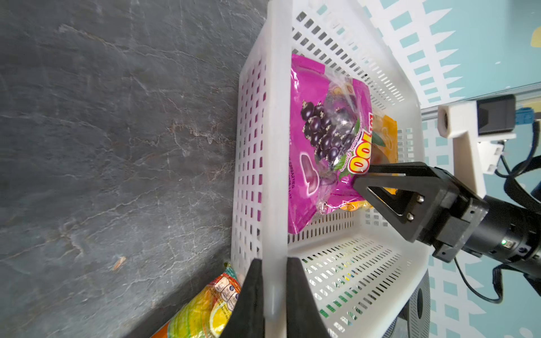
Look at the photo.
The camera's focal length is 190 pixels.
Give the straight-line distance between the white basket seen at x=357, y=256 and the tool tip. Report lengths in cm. 21.4 centimetres
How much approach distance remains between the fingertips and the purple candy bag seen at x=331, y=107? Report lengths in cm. 11.1 centimetres
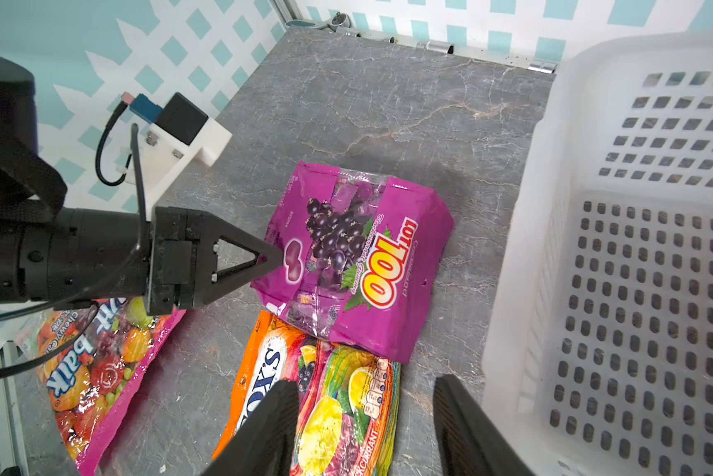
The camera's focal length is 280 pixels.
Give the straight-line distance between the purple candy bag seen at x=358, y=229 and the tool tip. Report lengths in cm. 15.9 centimetres
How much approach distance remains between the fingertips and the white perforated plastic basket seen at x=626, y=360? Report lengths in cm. 8.2 centimetres
